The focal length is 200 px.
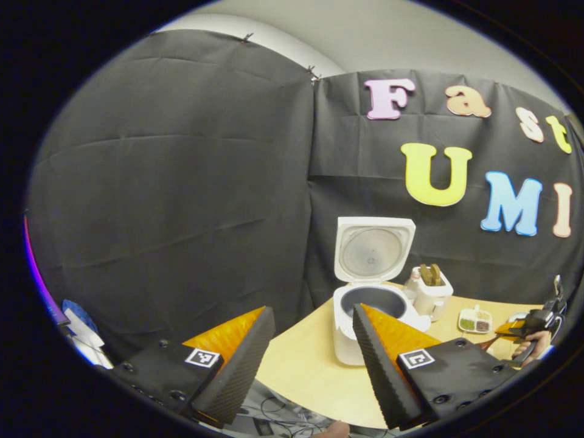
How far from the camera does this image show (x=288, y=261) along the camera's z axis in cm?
107.2

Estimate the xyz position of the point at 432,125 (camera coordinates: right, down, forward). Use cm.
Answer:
(68.5, -54.9, 67.9)

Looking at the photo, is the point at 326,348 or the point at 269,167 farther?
the point at 269,167

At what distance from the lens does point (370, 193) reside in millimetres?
960

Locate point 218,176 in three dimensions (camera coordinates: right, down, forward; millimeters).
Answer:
(-300, -192, 731)

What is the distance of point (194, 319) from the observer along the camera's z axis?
2.126 ft

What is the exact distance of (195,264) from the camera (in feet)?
2.22

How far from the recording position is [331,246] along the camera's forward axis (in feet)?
3.72

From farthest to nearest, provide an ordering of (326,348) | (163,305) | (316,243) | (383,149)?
(316,243) → (383,149) → (163,305) → (326,348)

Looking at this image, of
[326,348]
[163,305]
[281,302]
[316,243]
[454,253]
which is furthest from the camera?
[316,243]

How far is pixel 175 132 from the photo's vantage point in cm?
55.5

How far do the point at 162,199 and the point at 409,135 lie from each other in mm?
1139

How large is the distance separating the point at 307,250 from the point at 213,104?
1067 millimetres

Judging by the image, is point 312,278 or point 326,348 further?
point 312,278

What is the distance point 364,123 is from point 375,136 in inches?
4.82

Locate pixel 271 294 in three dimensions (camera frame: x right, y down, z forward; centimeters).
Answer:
(-12.1, 46.8, 98.8)

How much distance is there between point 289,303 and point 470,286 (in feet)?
3.51

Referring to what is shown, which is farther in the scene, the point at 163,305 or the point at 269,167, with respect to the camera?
the point at 269,167

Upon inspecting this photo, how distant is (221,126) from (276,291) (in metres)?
0.97

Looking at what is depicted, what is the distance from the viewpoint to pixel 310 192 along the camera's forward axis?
119.0 centimetres

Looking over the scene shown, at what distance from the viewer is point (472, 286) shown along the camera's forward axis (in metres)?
0.62

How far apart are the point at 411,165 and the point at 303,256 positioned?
852mm

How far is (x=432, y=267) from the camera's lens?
58.8 cm
